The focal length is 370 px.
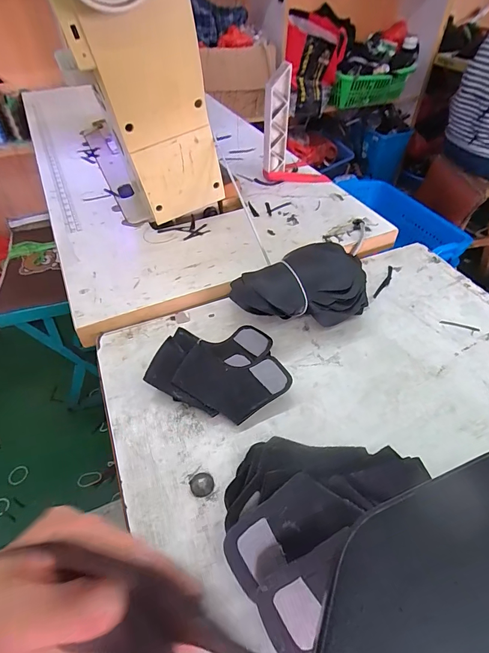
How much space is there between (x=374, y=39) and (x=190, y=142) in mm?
1984

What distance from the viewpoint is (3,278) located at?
38.86 inches

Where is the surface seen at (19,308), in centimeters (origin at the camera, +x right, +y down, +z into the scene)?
(-54.8, -4.3, 89.6)

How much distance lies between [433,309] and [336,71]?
5.474 feet

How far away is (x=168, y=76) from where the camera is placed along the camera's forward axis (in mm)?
632

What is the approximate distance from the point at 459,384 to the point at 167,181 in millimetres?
520

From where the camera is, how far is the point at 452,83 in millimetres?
1941

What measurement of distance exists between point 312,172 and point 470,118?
3.533 feet

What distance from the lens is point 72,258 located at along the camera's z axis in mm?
596

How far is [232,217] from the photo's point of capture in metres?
0.687

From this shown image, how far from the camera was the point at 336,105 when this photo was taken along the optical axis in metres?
1.837

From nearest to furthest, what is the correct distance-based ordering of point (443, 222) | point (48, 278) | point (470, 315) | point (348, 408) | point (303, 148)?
point (348, 408)
point (470, 315)
point (48, 278)
point (443, 222)
point (303, 148)

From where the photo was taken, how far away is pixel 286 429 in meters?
0.412

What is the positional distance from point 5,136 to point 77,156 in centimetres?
77.1

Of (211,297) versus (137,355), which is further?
(211,297)

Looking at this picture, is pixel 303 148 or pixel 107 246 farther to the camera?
pixel 303 148

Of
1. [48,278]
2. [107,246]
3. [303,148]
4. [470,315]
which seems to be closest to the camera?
[470,315]

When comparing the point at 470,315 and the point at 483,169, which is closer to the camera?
the point at 470,315

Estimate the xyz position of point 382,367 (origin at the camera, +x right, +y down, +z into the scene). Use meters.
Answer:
(0.175, 0.052, 0.466)

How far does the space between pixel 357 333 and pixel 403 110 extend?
2165 mm

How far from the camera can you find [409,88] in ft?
6.624

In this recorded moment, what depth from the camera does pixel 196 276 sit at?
567mm

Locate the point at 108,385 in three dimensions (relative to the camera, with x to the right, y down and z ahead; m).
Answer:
(-0.167, 0.072, 0.452)
